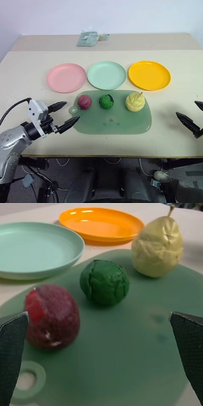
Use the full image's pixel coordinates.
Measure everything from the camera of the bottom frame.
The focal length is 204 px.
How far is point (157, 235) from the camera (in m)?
0.274
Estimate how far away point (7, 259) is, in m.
0.328
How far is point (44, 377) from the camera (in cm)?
17.3
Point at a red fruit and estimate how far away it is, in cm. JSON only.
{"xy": [52, 316], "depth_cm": 17.1}
